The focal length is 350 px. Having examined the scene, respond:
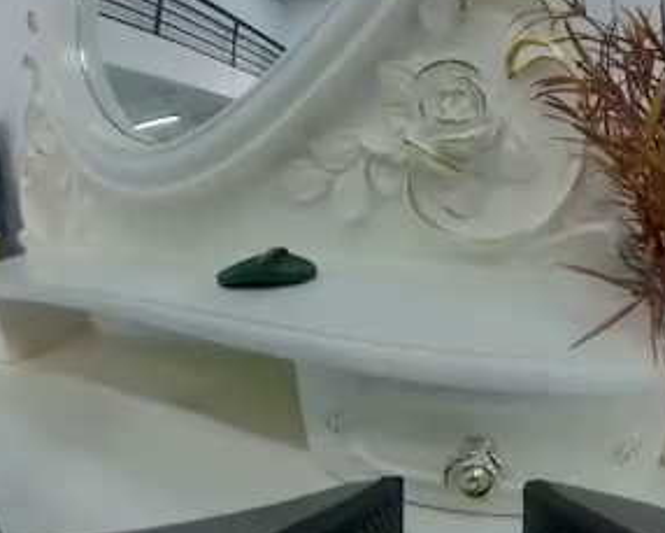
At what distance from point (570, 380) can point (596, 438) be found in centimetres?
4.5

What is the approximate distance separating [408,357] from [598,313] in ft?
0.279

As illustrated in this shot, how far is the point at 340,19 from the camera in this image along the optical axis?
0.712 feet

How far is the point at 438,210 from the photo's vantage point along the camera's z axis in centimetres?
21.9

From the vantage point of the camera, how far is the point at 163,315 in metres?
0.179

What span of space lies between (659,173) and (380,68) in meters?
0.180

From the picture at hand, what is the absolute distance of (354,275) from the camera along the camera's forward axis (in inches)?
8.18

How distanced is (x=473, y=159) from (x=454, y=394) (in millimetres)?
142

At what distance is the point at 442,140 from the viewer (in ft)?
0.644

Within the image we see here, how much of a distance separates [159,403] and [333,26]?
282mm

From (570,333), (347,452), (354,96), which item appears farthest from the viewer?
(354,96)

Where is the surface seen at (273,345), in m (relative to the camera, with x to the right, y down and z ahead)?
(-0.023, 0.029, 0.138)

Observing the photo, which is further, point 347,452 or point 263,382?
point 263,382

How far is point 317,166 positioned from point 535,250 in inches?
6.32

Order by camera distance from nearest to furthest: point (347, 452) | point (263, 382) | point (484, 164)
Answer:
point (347, 452)
point (484, 164)
point (263, 382)

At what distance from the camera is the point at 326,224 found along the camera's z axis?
0.859 feet

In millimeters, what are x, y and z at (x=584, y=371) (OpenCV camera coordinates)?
(74, 31, 84)

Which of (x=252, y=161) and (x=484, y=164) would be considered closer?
(x=484, y=164)

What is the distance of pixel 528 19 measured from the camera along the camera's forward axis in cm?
17.3

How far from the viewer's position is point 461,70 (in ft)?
0.634

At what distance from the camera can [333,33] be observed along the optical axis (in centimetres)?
22.0

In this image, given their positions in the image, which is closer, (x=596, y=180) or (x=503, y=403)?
(x=503, y=403)

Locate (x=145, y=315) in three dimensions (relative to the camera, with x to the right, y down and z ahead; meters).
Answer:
(-0.099, 0.023, 0.189)
